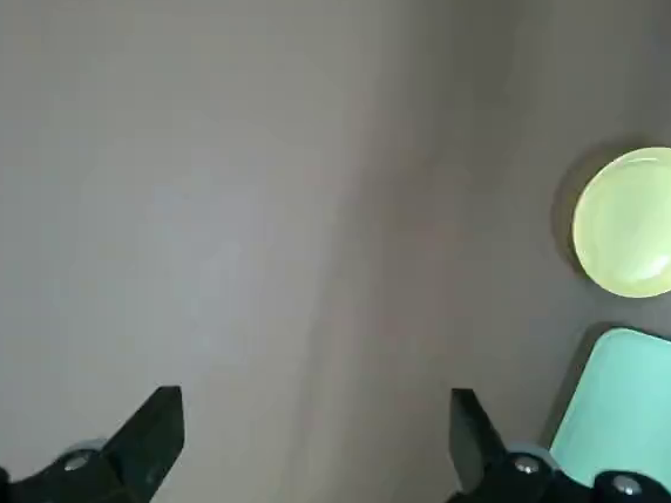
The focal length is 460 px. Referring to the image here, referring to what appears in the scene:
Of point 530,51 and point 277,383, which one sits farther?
point 277,383

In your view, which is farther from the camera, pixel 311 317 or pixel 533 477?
pixel 311 317

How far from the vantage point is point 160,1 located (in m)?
0.503

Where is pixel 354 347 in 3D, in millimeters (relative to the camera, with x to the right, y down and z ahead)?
(25, 123, 583)

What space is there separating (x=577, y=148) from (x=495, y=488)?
554mm

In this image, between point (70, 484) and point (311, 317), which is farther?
point (311, 317)

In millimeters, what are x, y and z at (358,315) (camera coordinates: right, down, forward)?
(29, 81, 575)

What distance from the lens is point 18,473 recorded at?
1.973 feet

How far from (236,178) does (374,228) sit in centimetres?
17.6

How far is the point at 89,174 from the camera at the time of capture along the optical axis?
1.752 feet

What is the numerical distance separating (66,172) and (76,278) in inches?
5.00

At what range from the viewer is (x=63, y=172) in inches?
20.98

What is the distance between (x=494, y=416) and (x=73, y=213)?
1.942 ft

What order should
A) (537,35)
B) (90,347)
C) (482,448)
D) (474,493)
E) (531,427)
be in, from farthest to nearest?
1. (531,427)
2. (90,347)
3. (537,35)
4. (482,448)
5. (474,493)

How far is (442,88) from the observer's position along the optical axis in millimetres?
528

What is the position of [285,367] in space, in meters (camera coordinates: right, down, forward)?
(-0.064, 0.149, 0.585)

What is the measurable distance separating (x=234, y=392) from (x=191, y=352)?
75 millimetres

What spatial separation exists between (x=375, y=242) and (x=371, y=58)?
215mm

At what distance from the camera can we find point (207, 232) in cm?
55.1

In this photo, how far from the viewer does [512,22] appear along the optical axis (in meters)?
0.517

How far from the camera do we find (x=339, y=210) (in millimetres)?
550

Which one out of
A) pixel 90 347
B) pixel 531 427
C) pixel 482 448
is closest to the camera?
pixel 482 448

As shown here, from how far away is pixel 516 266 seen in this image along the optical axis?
1.867 feet
